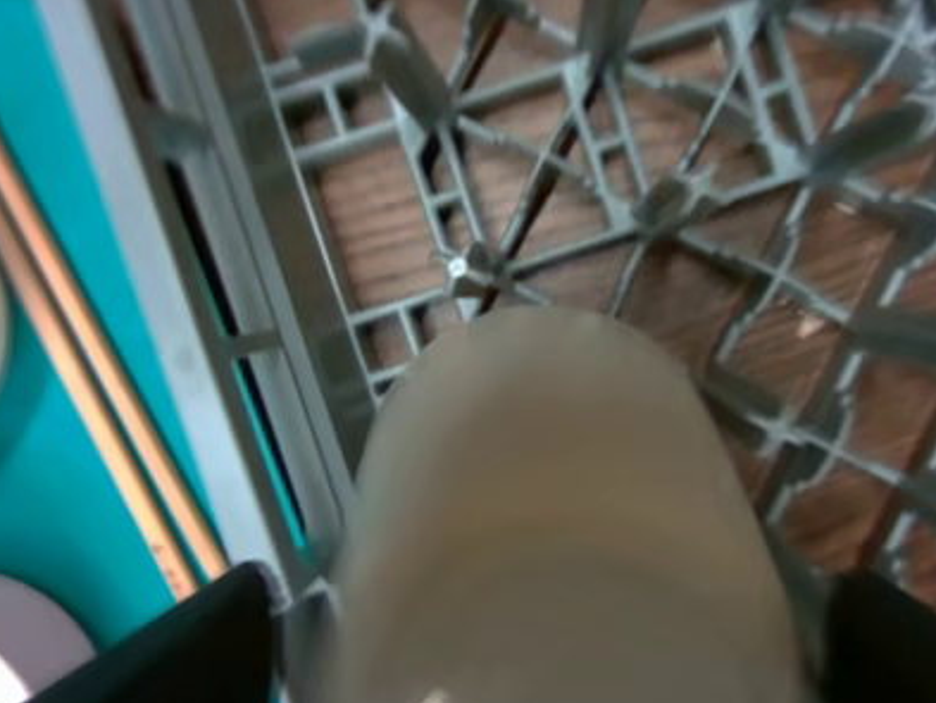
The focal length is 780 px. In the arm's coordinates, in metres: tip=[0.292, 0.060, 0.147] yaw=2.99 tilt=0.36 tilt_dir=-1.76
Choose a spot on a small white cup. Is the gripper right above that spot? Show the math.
Small white cup: at (556, 539)
Spot straight below the gripper: (548, 606)
Gap right in the picture ≈ 0.001 m
Gap up in the picture ≈ 0.014 m
Picture right, in the arm's axes = (cos(yaw), sin(yaw)) = (cos(2.99), sin(2.99)) = (-0.989, 0.151)
Picture up, in the arm's axes = (-sin(yaw), cos(yaw)) = (-0.151, -0.989)
Move = gap right * picture right + gap up * picture up = 0.001 * (-0.989, 0.151) + 0.014 * (-0.151, -0.989) = (-0.003, -0.014) m
Goal = tip + move = (0.292, 0.060) + (-0.003, -0.014) = (0.289, 0.046) m
Distance to move = sqrt((-0.003)^2 + (-0.014)^2) = 0.014 m
Lined up (within 0.02 m)? 0.014 < 0.02, so yes
